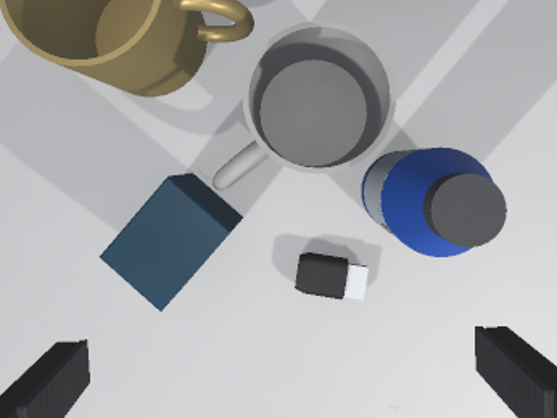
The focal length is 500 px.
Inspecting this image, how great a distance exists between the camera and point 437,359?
0.344 m

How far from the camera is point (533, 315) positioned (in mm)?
339

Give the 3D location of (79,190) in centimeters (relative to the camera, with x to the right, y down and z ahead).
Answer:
(-13.8, -1.3, 34.1)

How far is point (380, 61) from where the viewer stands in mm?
243

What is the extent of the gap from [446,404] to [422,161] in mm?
192

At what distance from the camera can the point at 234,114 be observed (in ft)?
1.090

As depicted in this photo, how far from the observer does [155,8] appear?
0.714 ft

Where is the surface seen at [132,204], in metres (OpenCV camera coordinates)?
(-0.100, -0.004, 0.341)

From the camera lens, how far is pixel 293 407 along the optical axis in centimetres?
35.1

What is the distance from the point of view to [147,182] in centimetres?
33.9

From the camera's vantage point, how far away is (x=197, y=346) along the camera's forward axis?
34.9 centimetres
